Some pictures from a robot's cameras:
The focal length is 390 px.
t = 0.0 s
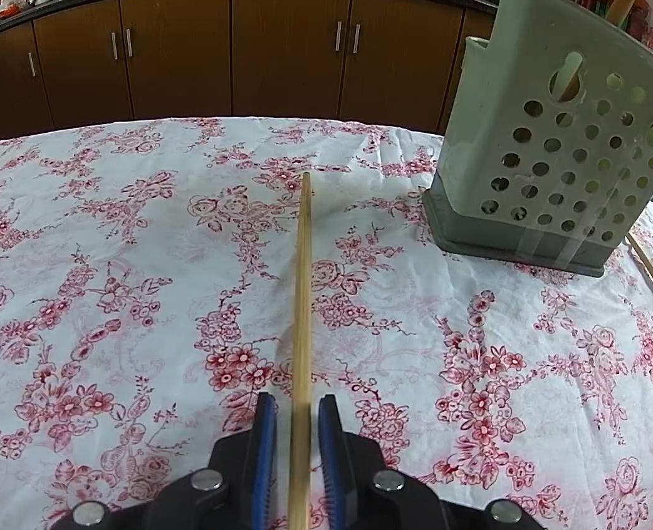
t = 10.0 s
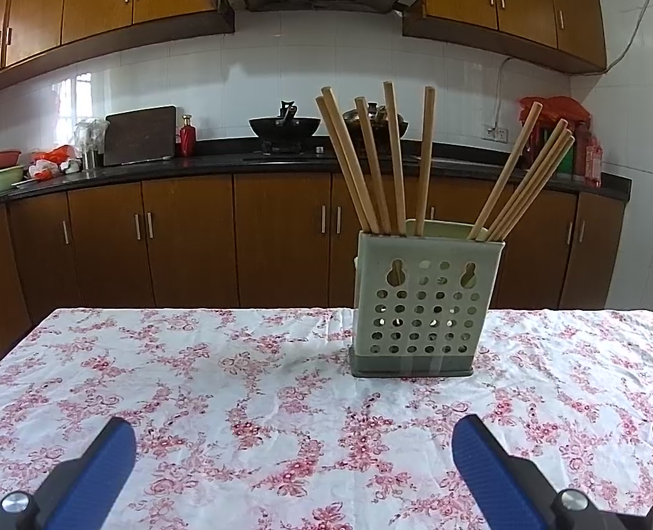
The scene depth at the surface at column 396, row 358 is 35.6 cm.
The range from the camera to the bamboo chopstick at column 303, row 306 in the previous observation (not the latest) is 15.4 cm.
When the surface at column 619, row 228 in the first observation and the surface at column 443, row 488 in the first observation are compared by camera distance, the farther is the surface at column 619, row 228 in the first observation.
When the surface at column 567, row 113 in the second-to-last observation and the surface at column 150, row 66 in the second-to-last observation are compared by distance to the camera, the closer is the surface at column 567, row 113 in the second-to-last observation.
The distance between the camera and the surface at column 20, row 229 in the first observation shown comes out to 17.4 cm.
